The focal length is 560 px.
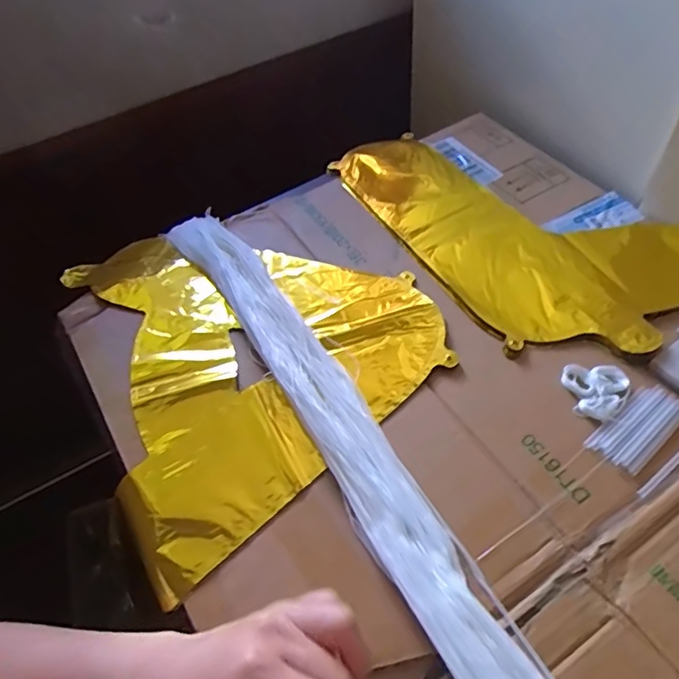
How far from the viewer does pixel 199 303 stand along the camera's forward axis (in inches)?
22.26

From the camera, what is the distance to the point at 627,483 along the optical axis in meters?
0.422

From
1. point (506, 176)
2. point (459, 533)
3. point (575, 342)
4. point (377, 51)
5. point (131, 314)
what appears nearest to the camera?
point (459, 533)

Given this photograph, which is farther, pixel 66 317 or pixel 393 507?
pixel 66 317

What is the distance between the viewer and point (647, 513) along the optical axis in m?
0.408

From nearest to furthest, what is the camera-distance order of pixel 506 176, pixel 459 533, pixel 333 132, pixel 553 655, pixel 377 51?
pixel 553 655, pixel 459 533, pixel 506 176, pixel 377 51, pixel 333 132

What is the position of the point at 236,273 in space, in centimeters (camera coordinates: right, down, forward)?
(-10.4, -6.6, 55.8)

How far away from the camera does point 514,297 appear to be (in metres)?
0.532

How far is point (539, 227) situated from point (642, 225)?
11.8 centimetres

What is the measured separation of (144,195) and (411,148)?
565mm

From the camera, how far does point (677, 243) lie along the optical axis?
1.876ft

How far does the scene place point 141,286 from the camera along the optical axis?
23.23 inches

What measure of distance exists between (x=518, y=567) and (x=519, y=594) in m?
0.017

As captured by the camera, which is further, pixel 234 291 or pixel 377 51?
pixel 377 51

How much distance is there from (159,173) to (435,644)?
923 mm

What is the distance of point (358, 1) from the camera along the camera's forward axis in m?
0.984

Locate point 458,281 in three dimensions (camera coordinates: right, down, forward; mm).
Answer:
(118, -58, 553)

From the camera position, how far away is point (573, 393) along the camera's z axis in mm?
469

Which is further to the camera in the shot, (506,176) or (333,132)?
(333,132)

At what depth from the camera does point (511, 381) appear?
0.482 meters

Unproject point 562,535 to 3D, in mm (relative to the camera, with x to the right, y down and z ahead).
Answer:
(162, 142, 402)

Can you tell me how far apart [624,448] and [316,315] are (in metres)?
0.287

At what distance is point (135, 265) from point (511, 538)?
46.5cm
